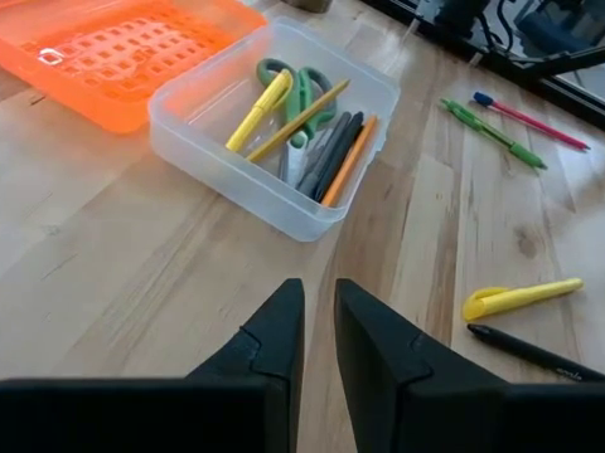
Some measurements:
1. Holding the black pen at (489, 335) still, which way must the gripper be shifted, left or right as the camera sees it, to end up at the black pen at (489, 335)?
Right.
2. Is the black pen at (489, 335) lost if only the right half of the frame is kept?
No.
